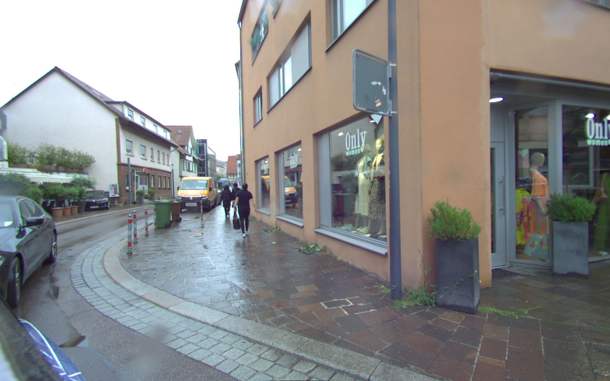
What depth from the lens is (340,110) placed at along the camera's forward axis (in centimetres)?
614

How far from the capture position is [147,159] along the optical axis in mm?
32941

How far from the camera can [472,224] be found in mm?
3541

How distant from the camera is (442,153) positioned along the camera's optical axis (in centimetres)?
394

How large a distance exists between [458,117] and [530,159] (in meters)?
2.11

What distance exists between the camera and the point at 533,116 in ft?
16.7

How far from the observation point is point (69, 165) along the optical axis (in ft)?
77.5

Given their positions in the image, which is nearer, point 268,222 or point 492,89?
point 492,89

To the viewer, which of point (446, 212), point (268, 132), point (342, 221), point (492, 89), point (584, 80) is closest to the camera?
point (446, 212)

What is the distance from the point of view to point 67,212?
1905 cm

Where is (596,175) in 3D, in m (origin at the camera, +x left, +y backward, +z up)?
(-7.60, -8.14, 0.36)

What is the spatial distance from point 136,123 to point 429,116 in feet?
95.8

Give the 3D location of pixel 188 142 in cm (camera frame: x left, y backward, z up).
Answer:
(1757, -4984, 724)

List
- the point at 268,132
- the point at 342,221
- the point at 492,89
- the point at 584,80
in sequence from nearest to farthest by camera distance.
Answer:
the point at 492,89 < the point at 584,80 < the point at 342,221 < the point at 268,132

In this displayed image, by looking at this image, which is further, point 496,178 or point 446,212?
point 496,178

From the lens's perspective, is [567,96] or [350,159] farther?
[350,159]

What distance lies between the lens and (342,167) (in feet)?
25.8

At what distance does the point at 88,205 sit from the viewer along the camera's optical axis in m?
21.8

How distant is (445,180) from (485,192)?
0.70 metres

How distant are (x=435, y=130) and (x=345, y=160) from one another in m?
3.59

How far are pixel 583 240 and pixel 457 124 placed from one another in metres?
2.50

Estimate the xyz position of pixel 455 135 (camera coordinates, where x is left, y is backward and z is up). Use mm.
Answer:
(-1971, -4023, 666)

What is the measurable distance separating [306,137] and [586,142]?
1960cm
